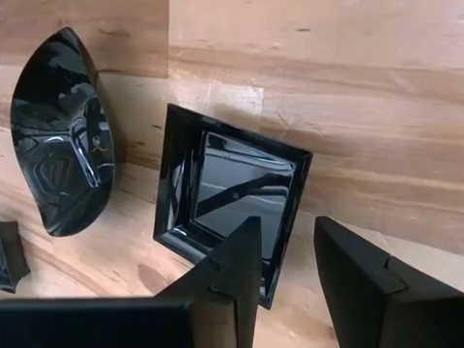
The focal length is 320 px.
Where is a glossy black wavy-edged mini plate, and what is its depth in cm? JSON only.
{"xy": [61, 134], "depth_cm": 15.5}
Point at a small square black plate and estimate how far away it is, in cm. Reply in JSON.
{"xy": [233, 174], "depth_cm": 12.3}
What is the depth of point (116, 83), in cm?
16.1
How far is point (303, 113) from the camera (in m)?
0.11
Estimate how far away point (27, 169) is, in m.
0.17
